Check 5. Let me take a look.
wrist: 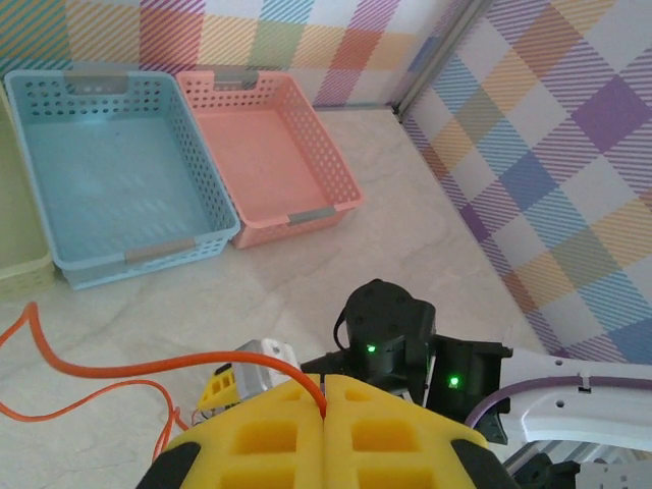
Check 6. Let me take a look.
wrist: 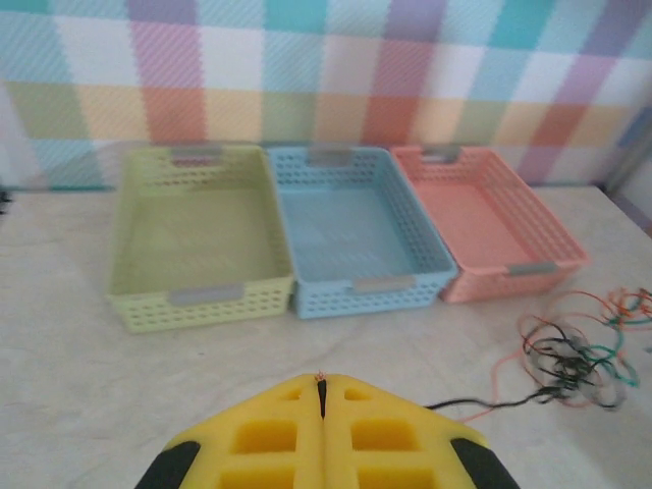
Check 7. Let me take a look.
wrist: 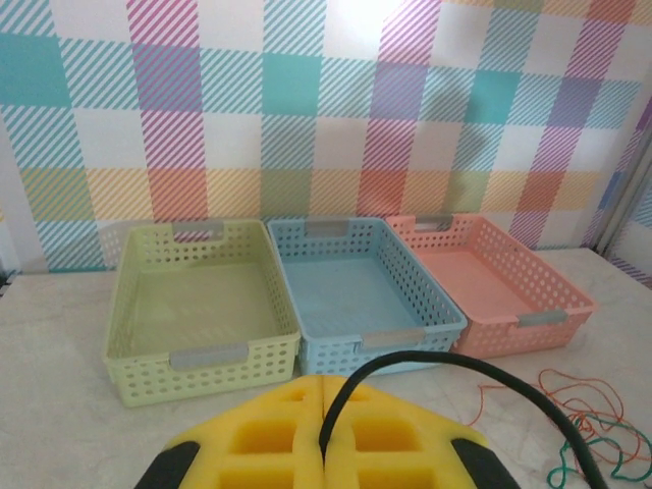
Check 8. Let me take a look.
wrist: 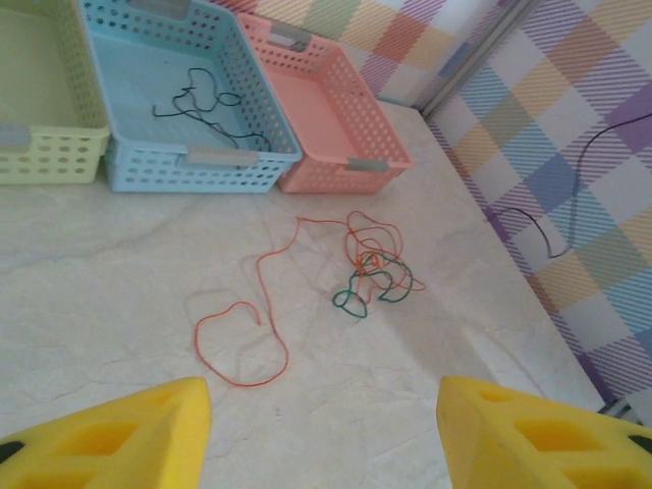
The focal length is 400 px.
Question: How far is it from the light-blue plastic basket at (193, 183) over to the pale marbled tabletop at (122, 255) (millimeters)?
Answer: 113 mm.

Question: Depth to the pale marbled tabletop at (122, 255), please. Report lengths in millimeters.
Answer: 386 mm.

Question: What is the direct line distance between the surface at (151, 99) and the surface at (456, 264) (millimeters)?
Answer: 525 mm.

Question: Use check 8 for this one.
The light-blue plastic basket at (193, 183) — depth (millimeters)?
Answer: 450 mm.

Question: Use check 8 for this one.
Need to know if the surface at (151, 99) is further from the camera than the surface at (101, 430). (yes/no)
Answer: Yes.

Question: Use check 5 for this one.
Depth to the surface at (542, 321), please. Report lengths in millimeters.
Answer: 805 mm.

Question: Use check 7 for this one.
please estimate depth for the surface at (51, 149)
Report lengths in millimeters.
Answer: 573 mm.

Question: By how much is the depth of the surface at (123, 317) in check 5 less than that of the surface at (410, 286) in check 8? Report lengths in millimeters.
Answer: 93 mm.

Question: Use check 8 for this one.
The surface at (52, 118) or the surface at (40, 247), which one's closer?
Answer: The surface at (40, 247).

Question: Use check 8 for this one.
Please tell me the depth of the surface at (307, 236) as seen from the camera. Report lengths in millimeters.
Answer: 529 mm.

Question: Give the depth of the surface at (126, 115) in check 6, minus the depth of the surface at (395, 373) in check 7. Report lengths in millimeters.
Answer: 83 mm.

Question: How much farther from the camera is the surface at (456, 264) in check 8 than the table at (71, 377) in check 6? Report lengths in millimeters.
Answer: 243 mm.

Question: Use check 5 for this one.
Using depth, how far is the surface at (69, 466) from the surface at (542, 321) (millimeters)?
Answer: 814 mm.

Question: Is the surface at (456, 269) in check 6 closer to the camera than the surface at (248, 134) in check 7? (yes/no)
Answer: Yes.

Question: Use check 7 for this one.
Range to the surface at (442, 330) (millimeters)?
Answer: 477 mm.

